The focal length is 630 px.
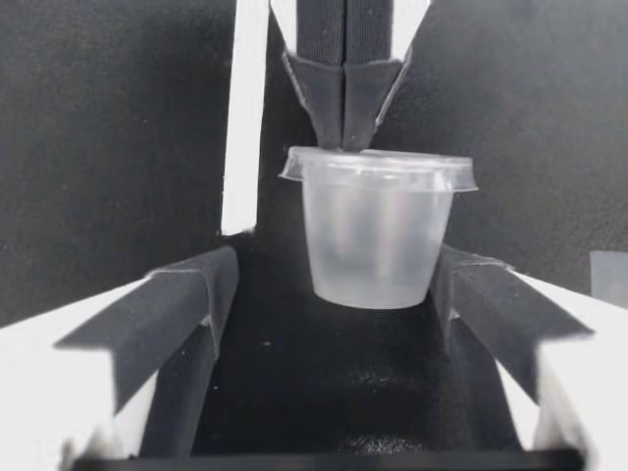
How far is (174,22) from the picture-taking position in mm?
173

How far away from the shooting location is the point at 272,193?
6.59 inches

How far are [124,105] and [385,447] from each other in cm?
11.3

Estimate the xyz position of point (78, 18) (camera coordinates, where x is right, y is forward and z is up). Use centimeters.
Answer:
(-7.0, 17.1, 5.9)

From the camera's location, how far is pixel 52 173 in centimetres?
16.3

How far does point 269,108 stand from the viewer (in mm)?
171

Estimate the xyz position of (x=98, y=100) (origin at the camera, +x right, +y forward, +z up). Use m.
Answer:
(-0.063, 0.168, 0.035)

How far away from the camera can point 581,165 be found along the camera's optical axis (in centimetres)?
17.6

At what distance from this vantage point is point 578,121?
178 millimetres

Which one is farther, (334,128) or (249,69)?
(249,69)

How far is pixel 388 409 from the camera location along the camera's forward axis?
16.0 cm

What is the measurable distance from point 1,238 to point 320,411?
0.09 meters

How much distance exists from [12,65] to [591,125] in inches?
6.33

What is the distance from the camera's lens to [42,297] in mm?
158

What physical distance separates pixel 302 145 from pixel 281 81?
1.9 cm

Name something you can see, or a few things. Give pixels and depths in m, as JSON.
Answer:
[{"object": "white strip", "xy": [245, 109], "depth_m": 0.171}]
